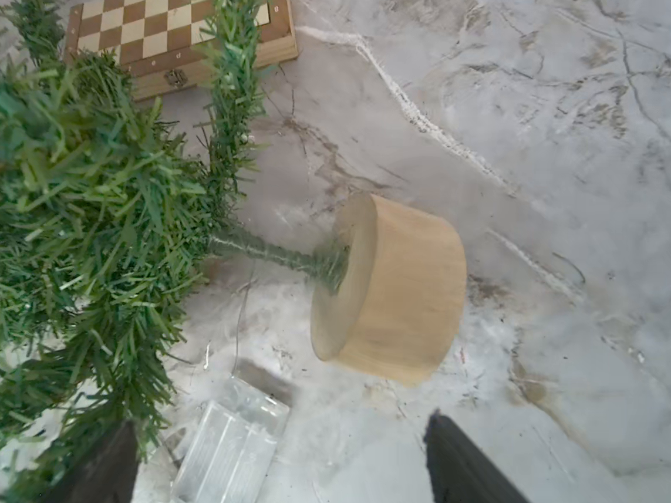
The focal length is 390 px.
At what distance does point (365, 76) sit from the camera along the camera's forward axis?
0.348 meters

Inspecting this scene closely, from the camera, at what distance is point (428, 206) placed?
30.8 centimetres

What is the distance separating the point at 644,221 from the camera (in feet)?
0.955

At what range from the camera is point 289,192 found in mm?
324

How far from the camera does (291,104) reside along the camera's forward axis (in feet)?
1.142

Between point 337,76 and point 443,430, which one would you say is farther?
point 337,76

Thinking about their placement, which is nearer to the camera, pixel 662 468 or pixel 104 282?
pixel 104 282

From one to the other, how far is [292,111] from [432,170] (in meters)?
0.131

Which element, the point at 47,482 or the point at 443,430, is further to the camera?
the point at 47,482

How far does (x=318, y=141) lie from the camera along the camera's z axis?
0.334 m

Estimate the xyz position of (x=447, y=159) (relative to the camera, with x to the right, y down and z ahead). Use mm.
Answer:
(85, -68, 318)

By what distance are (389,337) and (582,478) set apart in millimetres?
150

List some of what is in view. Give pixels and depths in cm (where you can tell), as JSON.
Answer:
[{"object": "foliage", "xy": [32, 182]}, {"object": "chessboard", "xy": [165, 17], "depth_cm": 35.8}]

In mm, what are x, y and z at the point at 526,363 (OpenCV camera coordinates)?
(117, 63, 273)

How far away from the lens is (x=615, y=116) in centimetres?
31.4

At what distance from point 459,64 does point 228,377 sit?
0.991 feet

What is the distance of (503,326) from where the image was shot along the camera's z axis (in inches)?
11.04

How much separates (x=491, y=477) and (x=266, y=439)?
220mm
